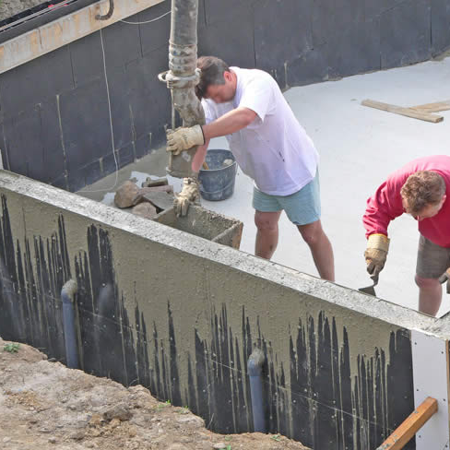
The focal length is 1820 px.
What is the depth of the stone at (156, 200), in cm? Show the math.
Endpoints: (143, 199), (174, 199)
Real size ≈ 24.4 cm
Apparent size = 174 − 143 = 31 px
Distance from the camera = focal length × real size / apparent size = 1820 × 24.4 / 31 = 1432.5 cm
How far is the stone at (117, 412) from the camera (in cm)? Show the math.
Endpoints: (103, 414), (132, 414)
Real size ≈ 15.3 cm
Apparent size = 132 − 103 = 29 px
Distance from the camera = focal length × real size / apparent size = 1820 × 15.3 / 29 = 960.2 cm
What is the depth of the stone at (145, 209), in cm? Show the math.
Endpoints: (133, 207), (157, 215)
Real size ≈ 19.7 cm
Apparent size = √((157 − 133)² + (215 − 207)²) = 25 px
Distance from the camera = focal length × real size / apparent size = 1820 × 19.7 / 25 = 1434.2 cm
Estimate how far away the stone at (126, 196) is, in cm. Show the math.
Endpoints: (127, 180), (127, 208)
Real size ≈ 22.7 cm
Apparent size = 208 − 180 = 28 px
Distance from the camera = focal length × real size / apparent size = 1820 × 22.7 / 28 = 1475.5 cm
